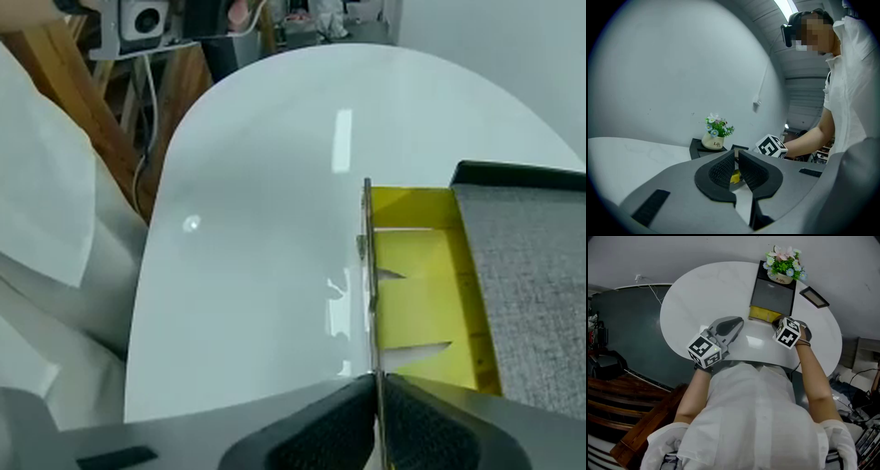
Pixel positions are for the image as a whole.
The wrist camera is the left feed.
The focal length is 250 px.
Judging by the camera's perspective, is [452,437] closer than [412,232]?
Yes

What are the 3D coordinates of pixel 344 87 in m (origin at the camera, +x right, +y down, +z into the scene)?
(0.065, -0.231, 0.365)

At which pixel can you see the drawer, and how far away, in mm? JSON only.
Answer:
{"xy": [426, 292], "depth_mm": 158}

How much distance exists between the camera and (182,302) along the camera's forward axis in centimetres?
21.8

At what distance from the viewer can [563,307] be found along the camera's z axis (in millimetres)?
84

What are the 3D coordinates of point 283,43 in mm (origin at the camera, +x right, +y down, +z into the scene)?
(-191, -1695, 2079)

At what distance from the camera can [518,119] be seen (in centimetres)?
27.8

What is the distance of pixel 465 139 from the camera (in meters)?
0.264

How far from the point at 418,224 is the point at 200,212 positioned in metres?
0.211

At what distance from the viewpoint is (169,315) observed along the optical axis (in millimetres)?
214

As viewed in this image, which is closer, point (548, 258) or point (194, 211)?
point (548, 258)

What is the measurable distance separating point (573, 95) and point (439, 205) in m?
0.412

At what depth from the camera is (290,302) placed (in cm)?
19.7

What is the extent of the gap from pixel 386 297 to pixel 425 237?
0.059 m

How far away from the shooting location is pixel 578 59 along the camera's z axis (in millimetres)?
194

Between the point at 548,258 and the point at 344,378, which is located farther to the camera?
the point at 344,378

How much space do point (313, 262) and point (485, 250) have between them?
0.133 meters

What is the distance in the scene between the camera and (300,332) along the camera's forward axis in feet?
0.599
